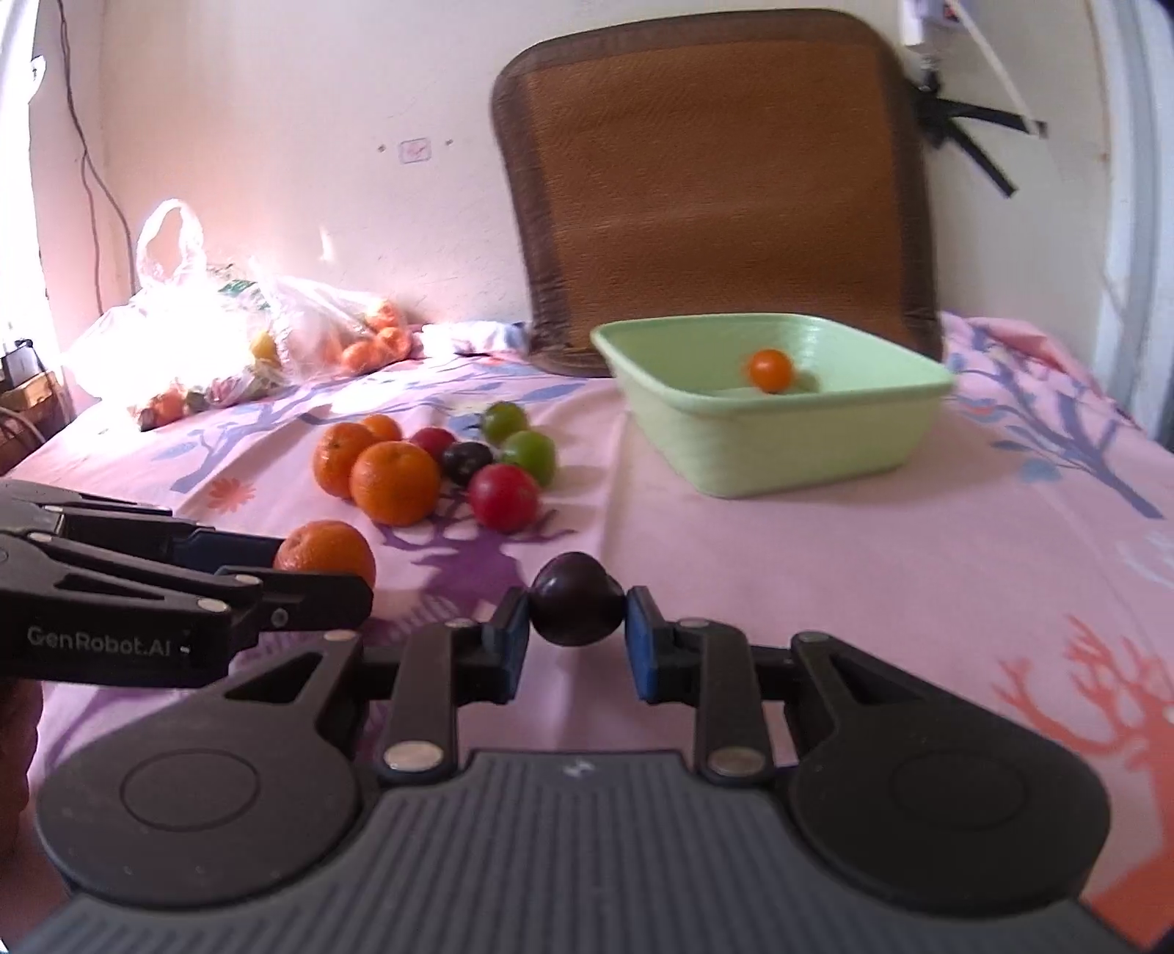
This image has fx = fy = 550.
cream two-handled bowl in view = NO
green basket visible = YES
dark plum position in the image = (x=574, y=599)
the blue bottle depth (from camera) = Blue bottle not found
